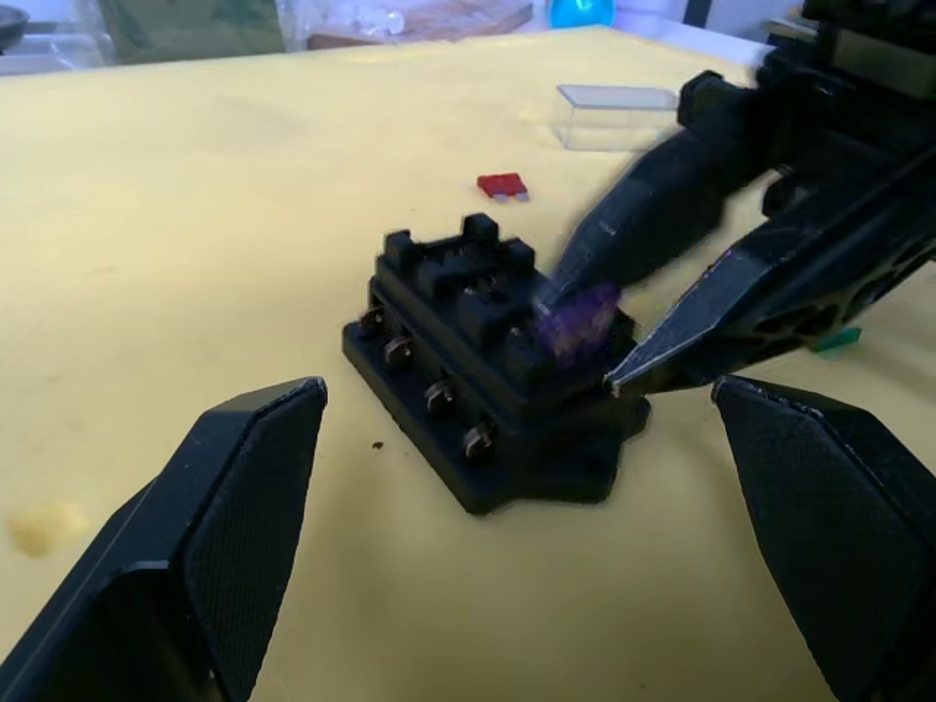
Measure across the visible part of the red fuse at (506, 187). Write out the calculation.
Physical size ≈ 2.0 cm
Endpoints: (480, 187), (525, 187)
Size in pixels = 525 − 480 = 45 px
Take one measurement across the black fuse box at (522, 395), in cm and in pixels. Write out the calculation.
Physical size ≈ 7.7 cm
Endpoints: (371, 287), (618, 464)
Size in pixels = √((618 − 371)² + (464 − 287)²) = 304 px
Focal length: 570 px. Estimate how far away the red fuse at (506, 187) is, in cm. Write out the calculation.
Depth = focal length × physical size / size in pixels = 570 × 2.0 / 45 = 25.3 cm
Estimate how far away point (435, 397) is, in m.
0.130
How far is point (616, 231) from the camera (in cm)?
11.4
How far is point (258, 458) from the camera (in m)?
0.072
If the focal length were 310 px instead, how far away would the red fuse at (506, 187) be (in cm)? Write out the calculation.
Depth = focal length × physical size / size in pixels = 310 × 2.0 / 45 = 13.8 cm
